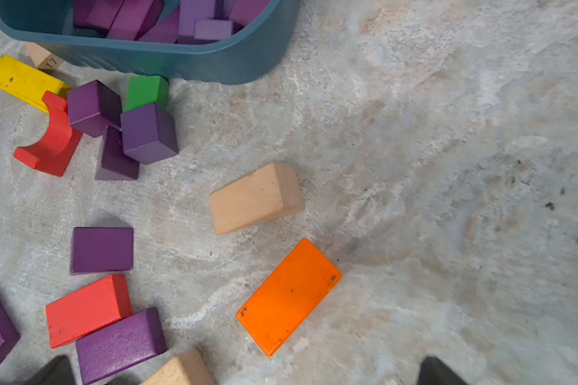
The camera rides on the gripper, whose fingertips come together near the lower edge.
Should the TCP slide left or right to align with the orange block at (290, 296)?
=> right
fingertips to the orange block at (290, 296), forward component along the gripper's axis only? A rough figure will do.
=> 10 cm
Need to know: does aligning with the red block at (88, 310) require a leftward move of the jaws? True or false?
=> true
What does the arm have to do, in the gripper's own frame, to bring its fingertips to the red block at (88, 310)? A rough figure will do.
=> 12 cm to the left, 11 cm down, 13 cm forward
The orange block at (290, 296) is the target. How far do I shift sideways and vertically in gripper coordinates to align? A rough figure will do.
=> 2 cm to the right, 7 cm down
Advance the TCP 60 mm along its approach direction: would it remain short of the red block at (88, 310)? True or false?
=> true
